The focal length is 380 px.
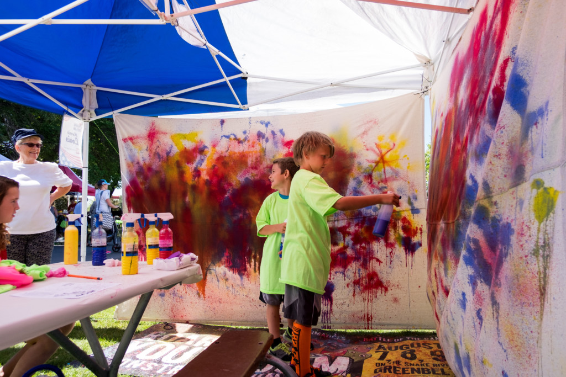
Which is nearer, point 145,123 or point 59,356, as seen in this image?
point 59,356

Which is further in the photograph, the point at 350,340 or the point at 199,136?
the point at 199,136

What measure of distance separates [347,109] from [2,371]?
3.35 metres

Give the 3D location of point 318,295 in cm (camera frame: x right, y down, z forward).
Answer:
(22, 67, 235)

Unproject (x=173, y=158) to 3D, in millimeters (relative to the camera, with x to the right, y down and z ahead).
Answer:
(-1215, -338, 4203)

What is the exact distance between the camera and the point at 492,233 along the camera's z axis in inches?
66.9

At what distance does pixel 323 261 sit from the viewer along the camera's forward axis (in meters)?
2.36

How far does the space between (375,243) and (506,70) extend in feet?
7.84

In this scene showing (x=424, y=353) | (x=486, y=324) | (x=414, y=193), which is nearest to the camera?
(x=486, y=324)

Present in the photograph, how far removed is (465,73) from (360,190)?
5.70ft

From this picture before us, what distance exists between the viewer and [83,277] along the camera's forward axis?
1.82m

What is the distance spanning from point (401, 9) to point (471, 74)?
0.89m

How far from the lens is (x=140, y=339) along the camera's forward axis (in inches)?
137

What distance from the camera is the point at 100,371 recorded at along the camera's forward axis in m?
1.97

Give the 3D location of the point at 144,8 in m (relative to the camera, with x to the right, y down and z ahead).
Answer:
(-1.16, -1.50, 3.15)

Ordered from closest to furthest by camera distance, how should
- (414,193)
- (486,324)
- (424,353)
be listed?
(486,324)
(424,353)
(414,193)

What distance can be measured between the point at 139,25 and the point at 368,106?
223cm

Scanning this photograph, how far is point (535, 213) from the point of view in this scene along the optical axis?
1.30 m

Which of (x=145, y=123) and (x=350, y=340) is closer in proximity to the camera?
(x=350, y=340)

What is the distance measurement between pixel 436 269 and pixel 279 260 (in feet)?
3.92

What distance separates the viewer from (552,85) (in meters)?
1.20

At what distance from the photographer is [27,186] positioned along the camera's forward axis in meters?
3.08

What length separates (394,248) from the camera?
12.0 feet
